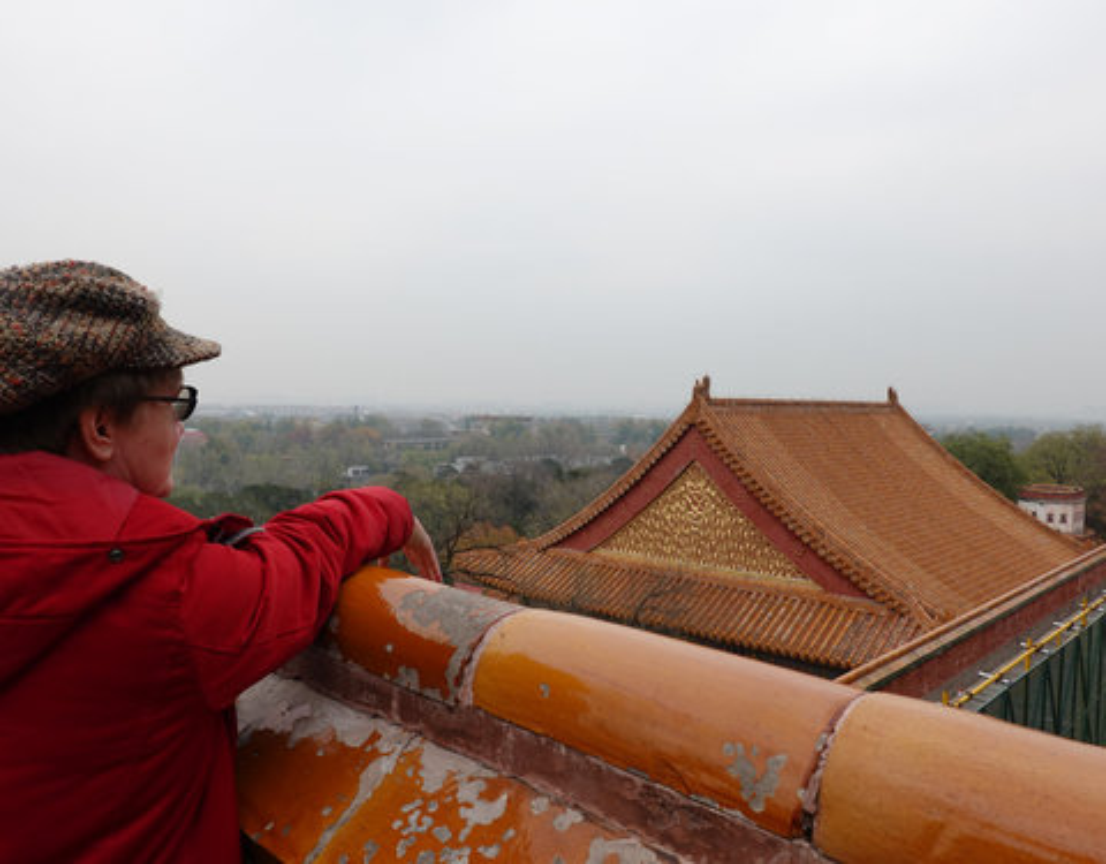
Question: Distance from camera to the jacket sleeve: does it exceed 100 in? (yes/no)
Answer: no

Question: What's the camera's distance to the surface at (591, 738) (inches)? Just the number.
Answer: 46.6

Question: What distance separates the surface at (132, 312) from the camera (inches)? Just the number.
Answer: 46.3

Question: So is the surface at (321, 694) further from the camera than 32 in, would you say? (yes/no)
Answer: yes

Question: In the actual world, the jacket sleeve at pixel (282, 586) is how far from the surface at (591, 738) (inches)? Just the number.
Answer: 17.1

Question: Along the viewing direction, how far away is the surface at (61, 510) (inches)? Just the number.
Answer: 45.3

Question: From the surface at (132, 312), how far is the surface at (321, 694) (inches)? Just the number.
Answer: 22.3

